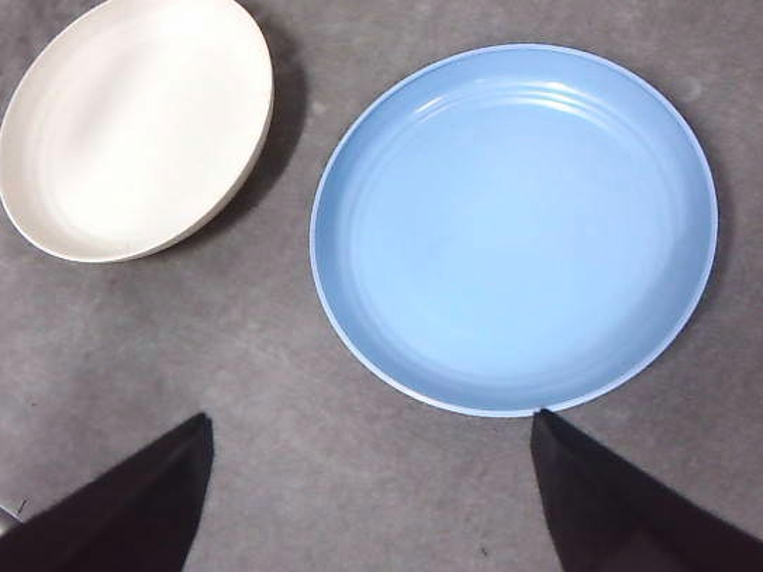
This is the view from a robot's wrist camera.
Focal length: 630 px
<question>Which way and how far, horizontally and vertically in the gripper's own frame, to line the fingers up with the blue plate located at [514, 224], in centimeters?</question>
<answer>Right by 7.6 centimeters, then down by 2.3 centimeters.</answer>
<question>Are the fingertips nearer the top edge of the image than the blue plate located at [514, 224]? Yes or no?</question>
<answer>No.</answer>
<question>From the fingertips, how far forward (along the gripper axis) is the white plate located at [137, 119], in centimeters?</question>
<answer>34.1 centimeters.</answer>
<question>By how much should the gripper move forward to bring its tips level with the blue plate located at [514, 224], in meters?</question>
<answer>0.221 meters.</answer>
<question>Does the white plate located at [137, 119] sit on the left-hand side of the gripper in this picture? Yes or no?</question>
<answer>Yes.</answer>
